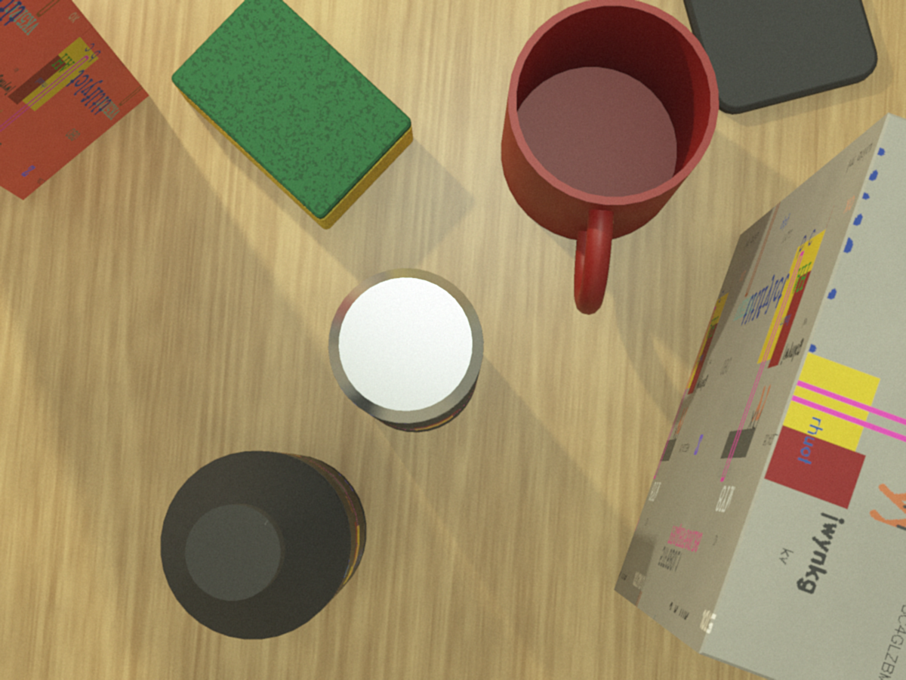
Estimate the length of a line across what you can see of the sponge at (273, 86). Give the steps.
Real span ≈ 9.0 cm
Opposite edges: (214, 31), (374, 181)
Span in the image = sqrt((374 - 214)^2 + (181 - 31)^2) = 219 px
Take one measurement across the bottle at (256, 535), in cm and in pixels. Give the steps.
Real span ≈ 6.4 cm
Opposite edges: (194, 473), (326, 604)
Span in the image = sqrt((326 - 194)^2 + (604 - 473)^2) = 186 px
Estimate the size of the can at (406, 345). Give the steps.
Real span ≈ 5.4 cm
Opposite edges: (341, 302), (474, 391)
Span in the image = sqrt((474 - 341)^2 + (391 - 302)^2) = 160 px
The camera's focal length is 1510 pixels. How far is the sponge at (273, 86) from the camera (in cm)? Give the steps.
Depth = focal length * real span / span in the image = 1510 * 9.0 / 219 = 62.1 cm
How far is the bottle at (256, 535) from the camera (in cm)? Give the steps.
Depth = focal length * real span / span in the image = 1510 * 6.4 / 186 = 52.0 cm
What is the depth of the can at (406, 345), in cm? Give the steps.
Depth = focal length * real span / span in the image = 1510 * 5.4 / 160 = 51.0 cm
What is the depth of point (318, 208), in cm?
61.4
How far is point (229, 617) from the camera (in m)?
0.508
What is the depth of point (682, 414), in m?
0.622
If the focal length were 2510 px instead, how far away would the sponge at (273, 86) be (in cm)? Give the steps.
Depth = focal length * real span / span in the image = 2510 * 9.0 / 219 = 103.2 cm
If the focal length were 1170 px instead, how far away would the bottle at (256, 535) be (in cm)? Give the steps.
Depth = focal length * real span / span in the image = 1170 * 6.4 / 186 = 40.3 cm
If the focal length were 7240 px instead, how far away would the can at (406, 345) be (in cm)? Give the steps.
Depth = focal length * real span / span in the image = 7240 * 5.4 / 160 = 244.3 cm
